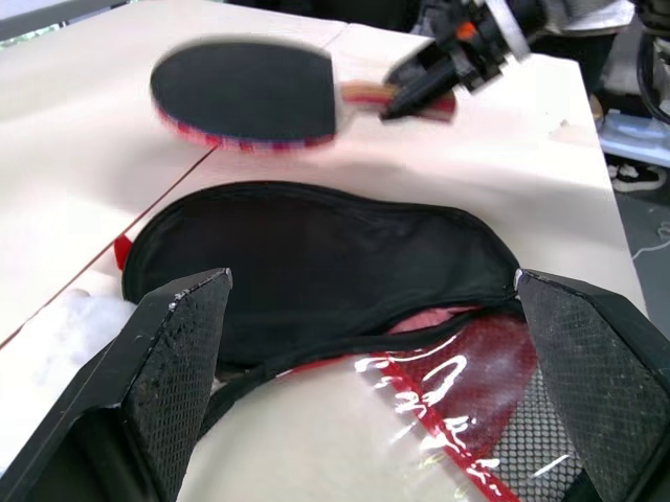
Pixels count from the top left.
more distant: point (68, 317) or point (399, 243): point (399, 243)
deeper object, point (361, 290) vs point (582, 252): point (582, 252)
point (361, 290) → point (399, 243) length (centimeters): 5.3
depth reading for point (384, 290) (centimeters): 27.3
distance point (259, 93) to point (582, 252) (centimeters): 28.6
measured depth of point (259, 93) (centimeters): 32.2
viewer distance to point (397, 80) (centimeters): 33.9
